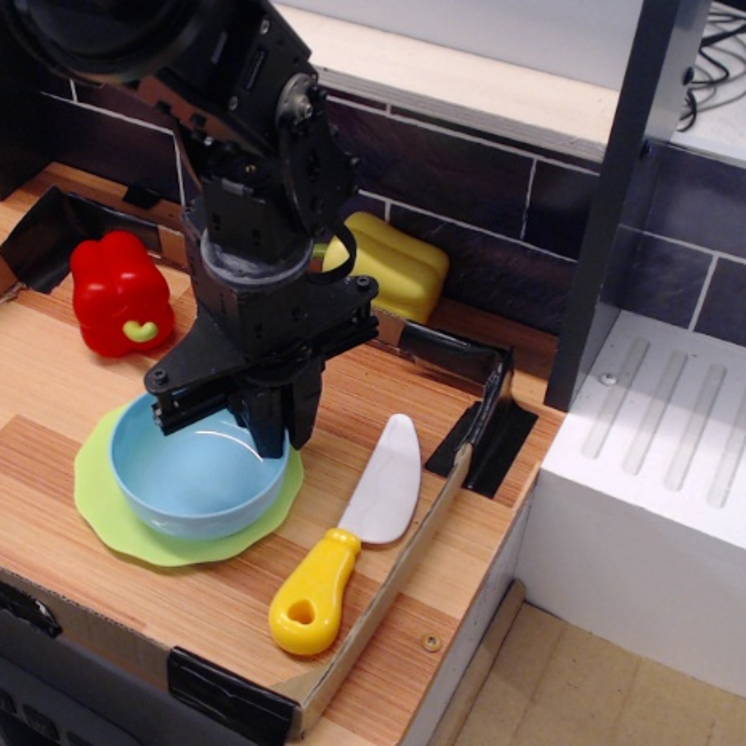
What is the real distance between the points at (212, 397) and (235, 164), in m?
0.100
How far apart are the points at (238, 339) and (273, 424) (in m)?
0.049
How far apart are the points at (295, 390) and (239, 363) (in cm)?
3.8
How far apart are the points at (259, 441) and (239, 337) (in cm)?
5.8
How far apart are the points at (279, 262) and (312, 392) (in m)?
0.081
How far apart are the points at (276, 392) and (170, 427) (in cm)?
6.0
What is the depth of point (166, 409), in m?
0.377
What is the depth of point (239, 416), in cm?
39.2
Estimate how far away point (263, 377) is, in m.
0.387
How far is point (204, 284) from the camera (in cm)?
37.5
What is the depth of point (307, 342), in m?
0.391
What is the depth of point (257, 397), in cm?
38.2
